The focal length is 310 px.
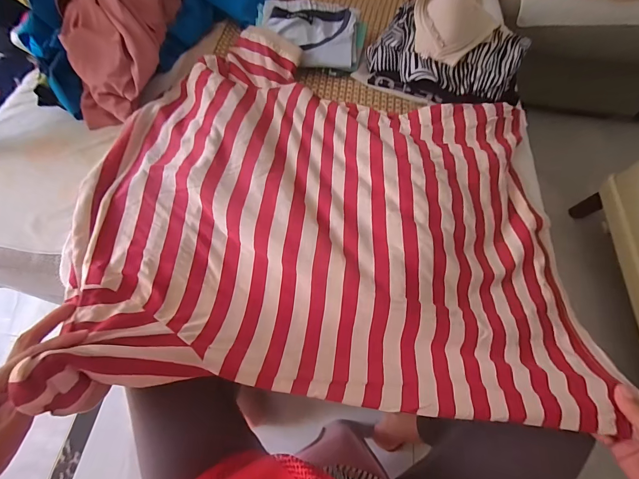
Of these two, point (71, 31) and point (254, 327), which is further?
point (71, 31)

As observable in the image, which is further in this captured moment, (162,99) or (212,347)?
(162,99)

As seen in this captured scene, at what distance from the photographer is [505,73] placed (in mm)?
550

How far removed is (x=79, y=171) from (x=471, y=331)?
2.170ft

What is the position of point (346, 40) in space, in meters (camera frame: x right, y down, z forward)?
(0.053, -0.399, 0.617)

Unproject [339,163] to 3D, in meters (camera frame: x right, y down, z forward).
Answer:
(0.031, -0.125, 0.510)

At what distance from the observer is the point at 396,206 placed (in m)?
0.463

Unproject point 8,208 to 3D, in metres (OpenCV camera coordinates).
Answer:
(-0.474, -0.047, 0.457)

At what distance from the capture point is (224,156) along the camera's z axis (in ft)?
1.620

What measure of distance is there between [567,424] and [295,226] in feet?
1.299

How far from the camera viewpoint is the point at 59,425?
0.756 meters

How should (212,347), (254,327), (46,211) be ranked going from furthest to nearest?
(46,211) → (254,327) → (212,347)

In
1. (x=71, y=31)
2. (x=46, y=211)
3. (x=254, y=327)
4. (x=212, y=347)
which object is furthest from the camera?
(x=71, y=31)

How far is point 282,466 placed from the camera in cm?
37.9

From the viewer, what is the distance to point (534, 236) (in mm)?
475

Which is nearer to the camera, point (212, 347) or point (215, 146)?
point (212, 347)

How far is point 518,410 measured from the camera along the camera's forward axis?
14.20 inches

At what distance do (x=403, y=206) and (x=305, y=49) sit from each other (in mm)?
379

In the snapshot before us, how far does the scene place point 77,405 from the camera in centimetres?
32.2

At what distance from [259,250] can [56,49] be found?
56.4 cm

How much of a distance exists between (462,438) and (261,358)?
1.087ft

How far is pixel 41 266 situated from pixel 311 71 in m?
0.587

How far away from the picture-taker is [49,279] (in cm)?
46.2
